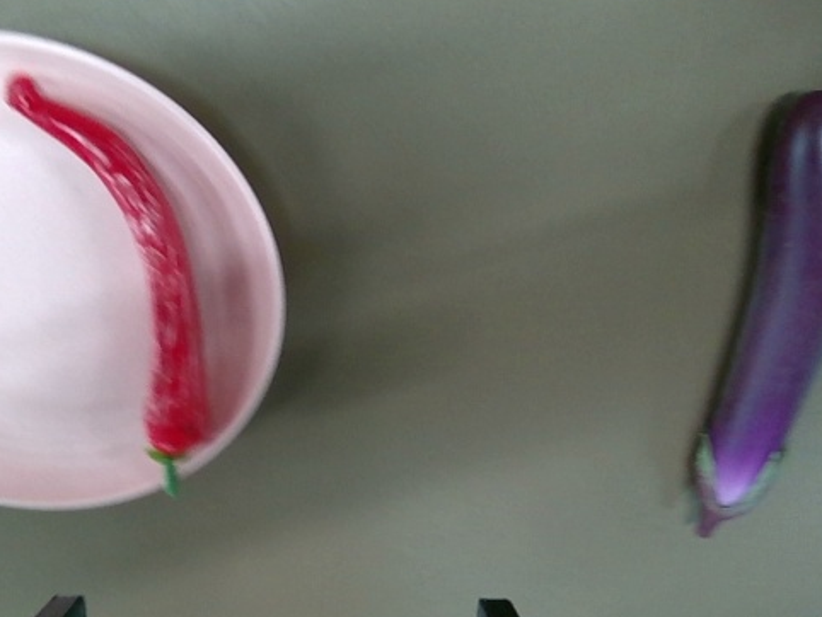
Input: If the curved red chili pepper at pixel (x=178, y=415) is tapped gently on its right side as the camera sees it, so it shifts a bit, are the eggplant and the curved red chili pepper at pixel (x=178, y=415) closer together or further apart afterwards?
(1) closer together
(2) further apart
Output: (2) further apart
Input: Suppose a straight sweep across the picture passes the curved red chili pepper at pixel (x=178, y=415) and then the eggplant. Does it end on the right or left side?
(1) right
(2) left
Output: (1) right
